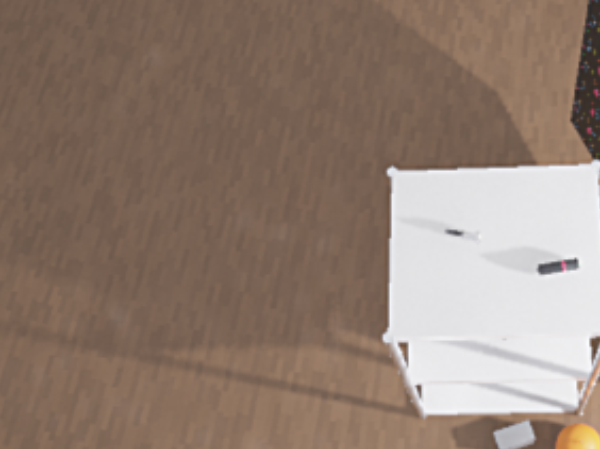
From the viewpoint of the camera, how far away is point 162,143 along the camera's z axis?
5.604 feet

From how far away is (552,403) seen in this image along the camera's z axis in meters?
1.285

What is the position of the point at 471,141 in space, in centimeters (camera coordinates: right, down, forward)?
(33.9, -16.6, 155.1)

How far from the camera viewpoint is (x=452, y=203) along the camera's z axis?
1.000 meters

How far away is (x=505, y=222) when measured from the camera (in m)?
0.972

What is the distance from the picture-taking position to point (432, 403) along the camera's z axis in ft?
4.379

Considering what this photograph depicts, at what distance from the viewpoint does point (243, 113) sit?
1.697 metres

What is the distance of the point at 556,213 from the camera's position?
0.961 metres

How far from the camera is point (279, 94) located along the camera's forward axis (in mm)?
1698

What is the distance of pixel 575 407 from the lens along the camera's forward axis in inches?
49.41

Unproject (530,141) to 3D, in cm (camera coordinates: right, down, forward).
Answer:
(45.3, -16.5, 152.1)

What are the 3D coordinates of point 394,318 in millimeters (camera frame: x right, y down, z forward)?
(114, 113, 954)
